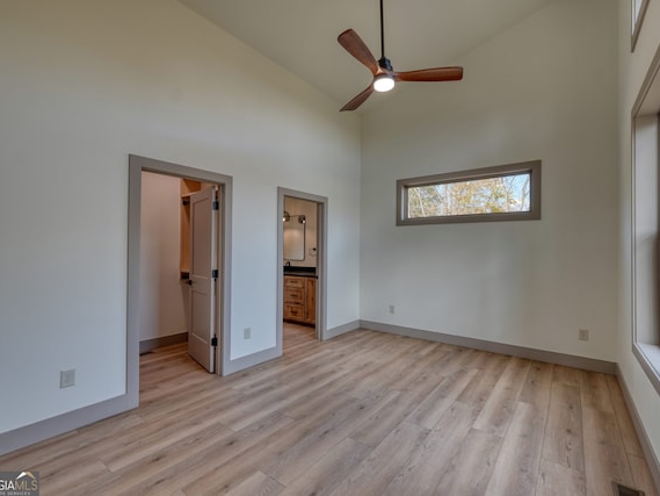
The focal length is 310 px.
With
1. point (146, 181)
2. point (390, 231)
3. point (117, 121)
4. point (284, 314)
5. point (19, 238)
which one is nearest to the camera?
point (19, 238)

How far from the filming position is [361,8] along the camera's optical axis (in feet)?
10.8

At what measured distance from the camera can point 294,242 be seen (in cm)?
678

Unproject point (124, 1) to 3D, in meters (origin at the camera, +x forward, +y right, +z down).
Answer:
(2.66, -1.71, -2.06)

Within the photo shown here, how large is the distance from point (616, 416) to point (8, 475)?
4.29 meters

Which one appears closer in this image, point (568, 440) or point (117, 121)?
point (568, 440)

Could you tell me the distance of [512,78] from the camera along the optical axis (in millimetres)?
3996

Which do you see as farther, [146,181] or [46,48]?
[146,181]

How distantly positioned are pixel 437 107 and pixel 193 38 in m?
3.29

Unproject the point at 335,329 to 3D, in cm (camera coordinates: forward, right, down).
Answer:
(491, 10, 127)

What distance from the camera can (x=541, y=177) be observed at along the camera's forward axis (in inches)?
149

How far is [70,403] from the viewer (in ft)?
7.77

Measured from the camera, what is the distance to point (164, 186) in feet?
14.5

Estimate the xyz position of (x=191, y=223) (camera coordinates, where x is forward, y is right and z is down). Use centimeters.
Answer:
(397, -173, -31)

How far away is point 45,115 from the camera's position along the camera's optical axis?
2.27 metres

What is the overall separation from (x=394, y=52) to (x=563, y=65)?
6.55 ft

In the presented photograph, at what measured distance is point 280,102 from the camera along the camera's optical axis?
13.2 feet

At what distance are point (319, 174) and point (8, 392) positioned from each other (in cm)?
381

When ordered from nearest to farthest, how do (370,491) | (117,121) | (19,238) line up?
(370,491) < (19,238) < (117,121)

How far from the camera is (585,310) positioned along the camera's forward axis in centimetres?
352

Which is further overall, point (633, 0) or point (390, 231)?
point (390, 231)

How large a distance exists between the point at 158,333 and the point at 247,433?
2707mm

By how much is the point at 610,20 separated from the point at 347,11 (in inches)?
113
